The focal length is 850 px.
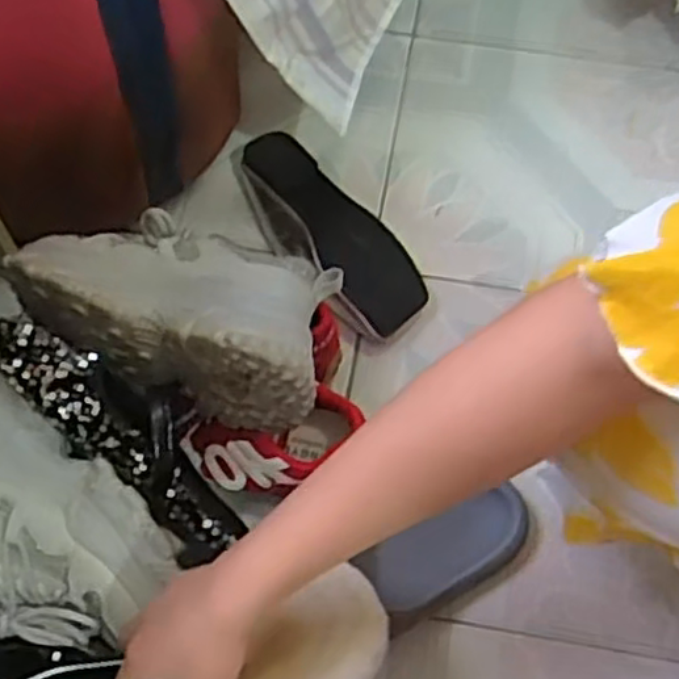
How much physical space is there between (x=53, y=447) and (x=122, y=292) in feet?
0.395

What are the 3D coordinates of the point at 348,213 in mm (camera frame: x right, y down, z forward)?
(9, -117, 797)

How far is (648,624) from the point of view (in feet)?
2.160

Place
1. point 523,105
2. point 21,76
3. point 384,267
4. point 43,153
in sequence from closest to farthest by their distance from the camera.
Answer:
point 21,76, point 43,153, point 384,267, point 523,105

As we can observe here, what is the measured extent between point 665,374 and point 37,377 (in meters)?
0.419

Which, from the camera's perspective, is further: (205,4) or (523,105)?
(523,105)

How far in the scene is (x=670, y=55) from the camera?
36.13 inches

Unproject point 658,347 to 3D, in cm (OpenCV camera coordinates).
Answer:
(11.3, 0.3, 30.1)

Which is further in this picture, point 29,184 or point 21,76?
point 29,184

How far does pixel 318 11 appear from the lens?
671mm

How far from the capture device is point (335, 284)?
65.3cm

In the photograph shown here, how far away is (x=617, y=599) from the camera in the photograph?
0.667 m

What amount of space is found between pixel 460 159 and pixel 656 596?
44.9 cm

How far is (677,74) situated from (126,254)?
24.61 inches

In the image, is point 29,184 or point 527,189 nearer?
point 29,184

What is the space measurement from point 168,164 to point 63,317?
227mm

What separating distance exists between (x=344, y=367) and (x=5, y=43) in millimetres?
370

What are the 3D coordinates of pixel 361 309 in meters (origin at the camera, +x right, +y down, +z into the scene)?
(0.020, -0.027, 0.759)

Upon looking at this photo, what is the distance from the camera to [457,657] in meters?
0.640

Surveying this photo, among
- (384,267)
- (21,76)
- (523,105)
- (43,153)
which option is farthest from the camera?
(523,105)

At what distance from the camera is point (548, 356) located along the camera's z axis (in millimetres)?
335

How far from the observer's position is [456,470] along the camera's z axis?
1.230ft

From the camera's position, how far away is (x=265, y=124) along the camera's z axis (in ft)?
2.857
